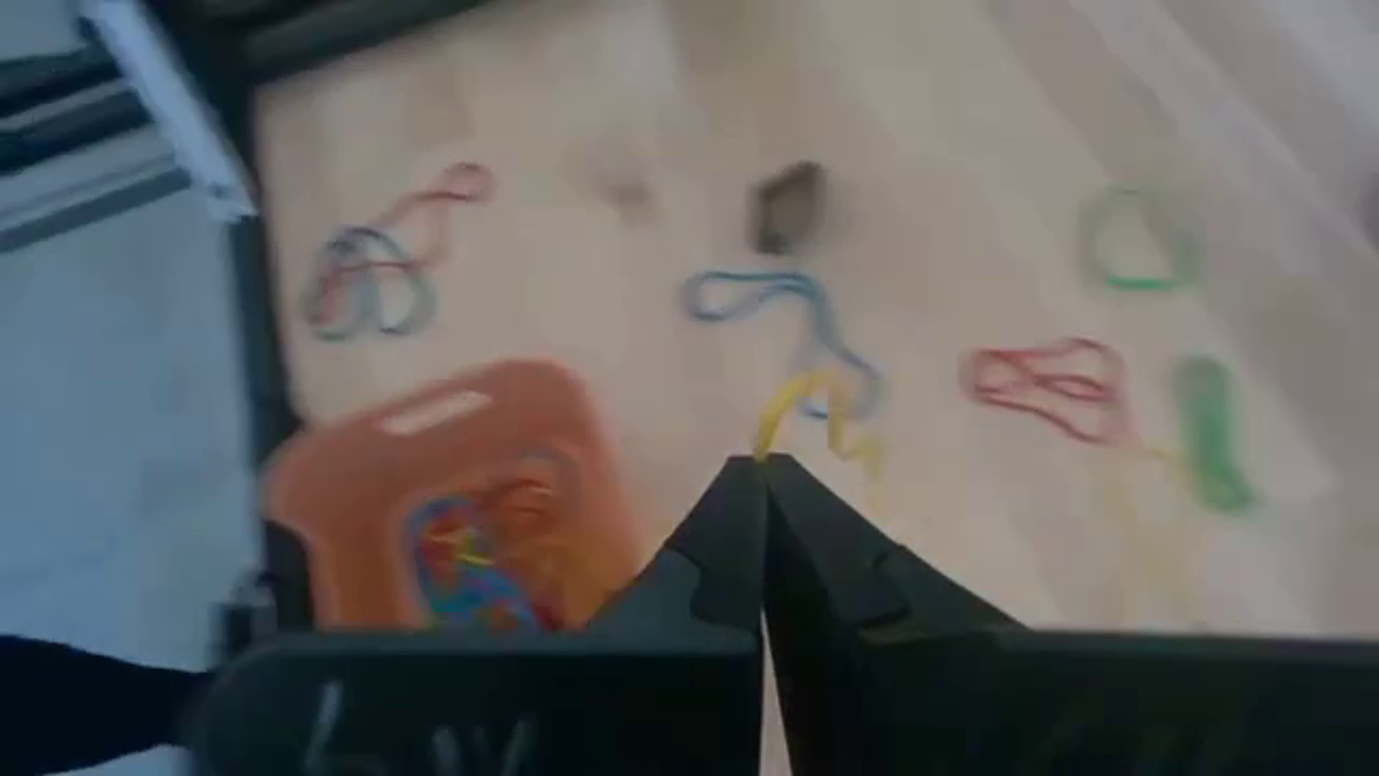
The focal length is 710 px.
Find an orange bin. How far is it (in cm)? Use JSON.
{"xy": [447, 496], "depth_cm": 35.2}
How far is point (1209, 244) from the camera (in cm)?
36.6
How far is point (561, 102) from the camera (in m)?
0.451
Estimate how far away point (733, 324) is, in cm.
37.9
